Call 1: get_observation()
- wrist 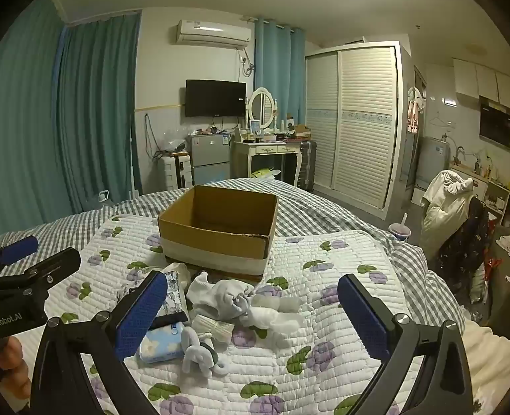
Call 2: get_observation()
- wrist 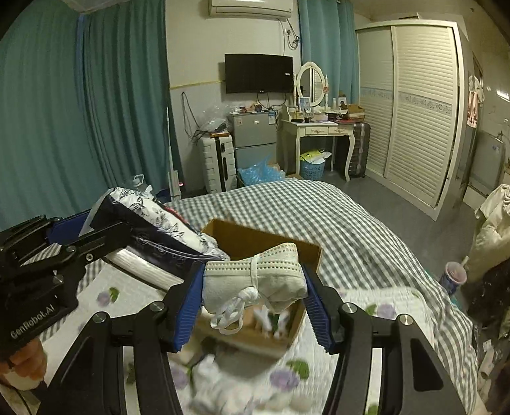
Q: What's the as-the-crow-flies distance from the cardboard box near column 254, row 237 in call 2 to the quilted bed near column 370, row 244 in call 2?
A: 0.28 m.
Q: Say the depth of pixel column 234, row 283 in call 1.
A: 0.28 m.
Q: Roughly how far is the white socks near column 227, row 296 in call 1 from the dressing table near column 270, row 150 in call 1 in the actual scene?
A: 2.10 m.
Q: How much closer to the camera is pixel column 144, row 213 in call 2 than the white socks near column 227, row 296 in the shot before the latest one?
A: 0.12 m.
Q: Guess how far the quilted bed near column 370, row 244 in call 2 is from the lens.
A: 0.43 m.
